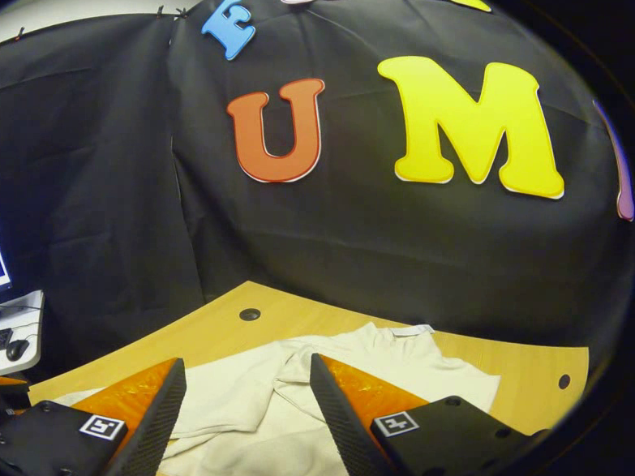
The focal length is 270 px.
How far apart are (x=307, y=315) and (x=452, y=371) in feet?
1.271

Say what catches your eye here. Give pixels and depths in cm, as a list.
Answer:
- garment (280,430): 28.4 cm

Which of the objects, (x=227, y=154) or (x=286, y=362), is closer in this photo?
(x=286, y=362)

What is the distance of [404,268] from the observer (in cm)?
55.9

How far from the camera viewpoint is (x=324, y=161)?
1.916ft

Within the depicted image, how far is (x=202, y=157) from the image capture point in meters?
0.787

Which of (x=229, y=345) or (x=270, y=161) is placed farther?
(x=270, y=161)

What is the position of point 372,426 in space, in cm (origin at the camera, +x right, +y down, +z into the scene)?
(2.7, 7.5, 7.1)

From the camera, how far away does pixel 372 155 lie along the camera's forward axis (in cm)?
52.8

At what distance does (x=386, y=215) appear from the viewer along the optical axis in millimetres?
551

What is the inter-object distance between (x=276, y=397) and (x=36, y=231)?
1067 mm

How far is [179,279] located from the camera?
90.4 centimetres

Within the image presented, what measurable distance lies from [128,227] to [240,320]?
1.925ft

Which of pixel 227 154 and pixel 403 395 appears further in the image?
pixel 227 154

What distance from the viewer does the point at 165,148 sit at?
2.652 ft

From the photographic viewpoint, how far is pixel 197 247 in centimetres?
92.9

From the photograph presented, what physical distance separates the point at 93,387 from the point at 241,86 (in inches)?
38.38

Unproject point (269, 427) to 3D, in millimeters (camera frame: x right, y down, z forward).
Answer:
(-47, 321, 289)
